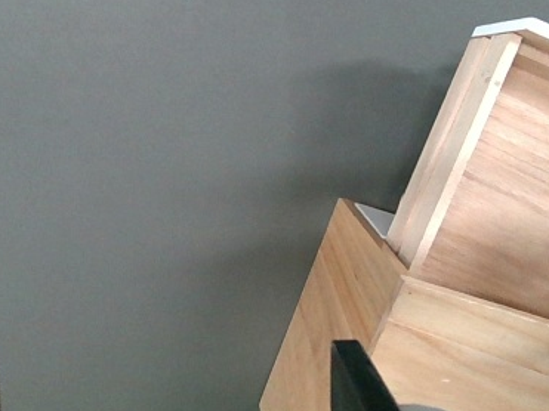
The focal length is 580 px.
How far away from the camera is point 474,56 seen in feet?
1.510

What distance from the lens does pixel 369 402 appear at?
125 millimetres

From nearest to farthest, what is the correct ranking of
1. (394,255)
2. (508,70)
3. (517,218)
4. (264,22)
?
1. (508,70)
2. (394,255)
3. (517,218)
4. (264,22)

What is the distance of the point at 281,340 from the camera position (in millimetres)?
655

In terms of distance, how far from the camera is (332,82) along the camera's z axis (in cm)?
57.3

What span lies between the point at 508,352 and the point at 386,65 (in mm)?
286

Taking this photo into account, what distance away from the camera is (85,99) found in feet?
1.816

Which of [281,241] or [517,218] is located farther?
[281,241]

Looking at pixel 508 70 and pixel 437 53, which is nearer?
pixel 508 70

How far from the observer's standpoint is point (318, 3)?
0.549m

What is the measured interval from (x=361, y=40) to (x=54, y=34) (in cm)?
30.2

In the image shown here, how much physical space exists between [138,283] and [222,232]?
0.356 feet

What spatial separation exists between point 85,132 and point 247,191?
0.178 meters

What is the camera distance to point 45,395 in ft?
2.131

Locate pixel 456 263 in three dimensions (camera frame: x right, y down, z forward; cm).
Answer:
(15.0, 4.8, 50.5)

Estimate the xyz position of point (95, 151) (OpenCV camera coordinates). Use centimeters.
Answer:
(-18.4, -5.5, 57.0)

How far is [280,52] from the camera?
1.835 ft

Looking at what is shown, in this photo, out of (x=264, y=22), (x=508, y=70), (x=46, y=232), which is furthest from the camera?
(x=46, y=232)

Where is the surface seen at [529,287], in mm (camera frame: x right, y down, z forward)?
(212, 68, 516)

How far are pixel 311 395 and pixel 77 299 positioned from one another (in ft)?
0.900

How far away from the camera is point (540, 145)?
482 mm

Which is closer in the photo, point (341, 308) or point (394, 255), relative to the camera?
point (394, 255)

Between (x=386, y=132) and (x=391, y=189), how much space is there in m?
0.061
